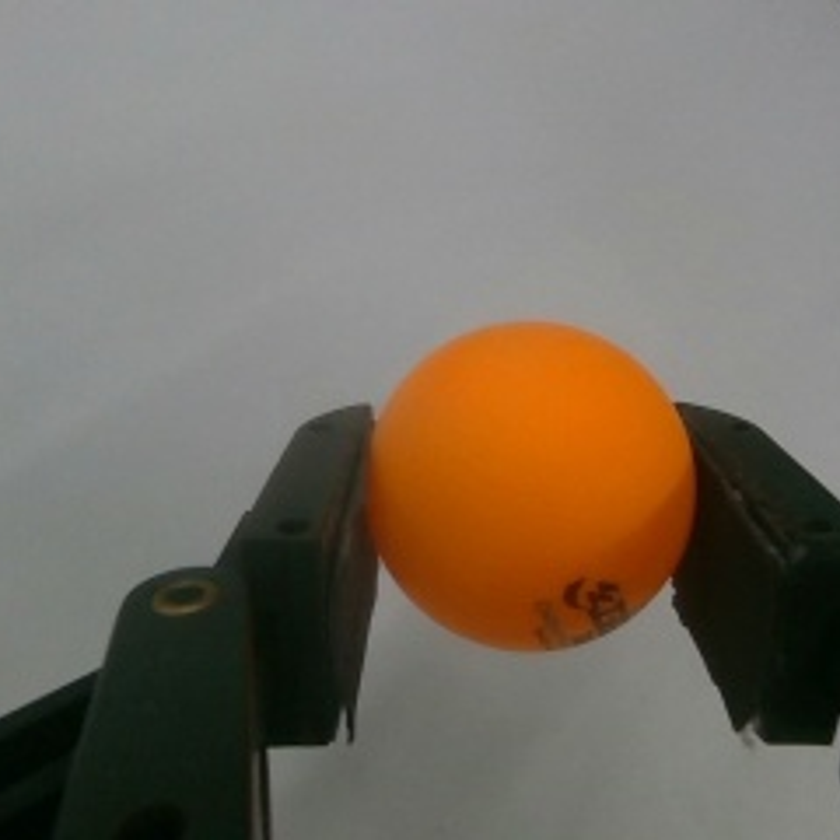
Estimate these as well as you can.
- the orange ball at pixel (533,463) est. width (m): 0.034
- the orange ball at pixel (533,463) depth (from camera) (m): 0.068
